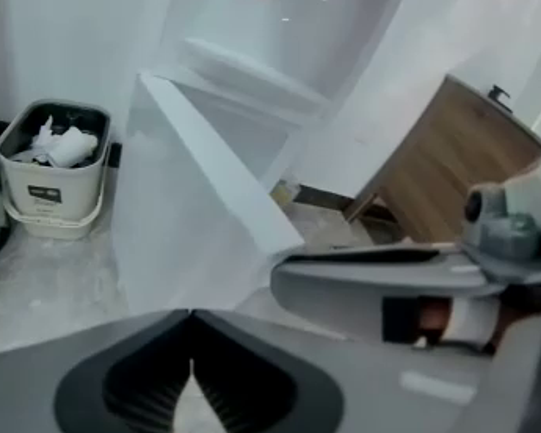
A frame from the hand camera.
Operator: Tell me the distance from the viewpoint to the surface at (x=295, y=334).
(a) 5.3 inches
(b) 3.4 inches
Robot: (b) 3.4 inches
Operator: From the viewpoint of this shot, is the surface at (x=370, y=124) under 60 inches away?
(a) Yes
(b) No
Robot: (a) Yes
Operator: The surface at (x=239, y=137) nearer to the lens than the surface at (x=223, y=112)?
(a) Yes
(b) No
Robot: (b) No
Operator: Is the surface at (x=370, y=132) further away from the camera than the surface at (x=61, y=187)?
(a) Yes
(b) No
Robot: (a) Yes
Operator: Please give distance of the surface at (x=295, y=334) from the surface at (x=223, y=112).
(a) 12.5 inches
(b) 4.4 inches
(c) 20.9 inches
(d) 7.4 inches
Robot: (a) 12.5 inches
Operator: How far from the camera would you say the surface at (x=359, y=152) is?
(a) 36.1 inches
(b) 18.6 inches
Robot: (a) 36.1 inches
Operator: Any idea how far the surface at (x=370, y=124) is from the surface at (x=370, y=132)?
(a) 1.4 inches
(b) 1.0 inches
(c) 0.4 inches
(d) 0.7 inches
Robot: (a) 1.4 inches
